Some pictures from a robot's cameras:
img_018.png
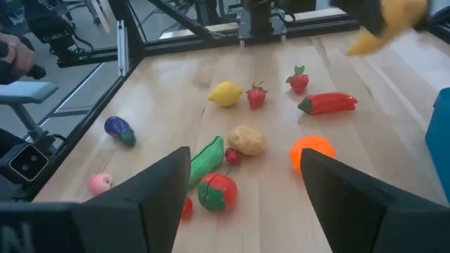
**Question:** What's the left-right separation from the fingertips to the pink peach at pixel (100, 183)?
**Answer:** left 7.1 in

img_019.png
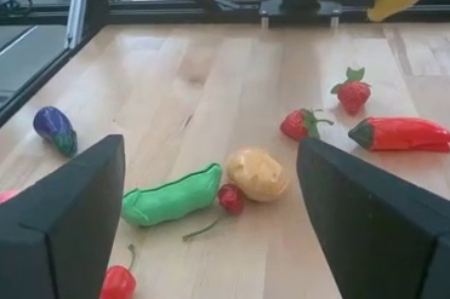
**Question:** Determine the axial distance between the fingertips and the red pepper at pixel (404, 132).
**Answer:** 8.9 in

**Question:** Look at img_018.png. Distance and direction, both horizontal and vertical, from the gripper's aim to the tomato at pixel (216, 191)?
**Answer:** left 0.7 in / down 3.9 in

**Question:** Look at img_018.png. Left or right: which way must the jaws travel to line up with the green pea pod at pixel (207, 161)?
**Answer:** left

